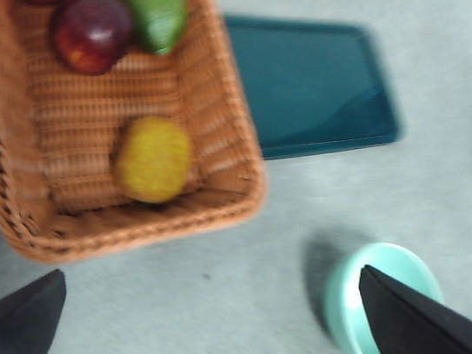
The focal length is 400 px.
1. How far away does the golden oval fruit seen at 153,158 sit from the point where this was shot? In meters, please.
Around 0.299 m.
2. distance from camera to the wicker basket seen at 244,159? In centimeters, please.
The wicker basket seen at 244,159 sits about 32.9 cm away.
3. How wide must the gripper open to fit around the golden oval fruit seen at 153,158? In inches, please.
Something like 2.4 in.
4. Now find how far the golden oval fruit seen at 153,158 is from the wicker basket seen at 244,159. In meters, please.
Around 0.077 m, point to point.
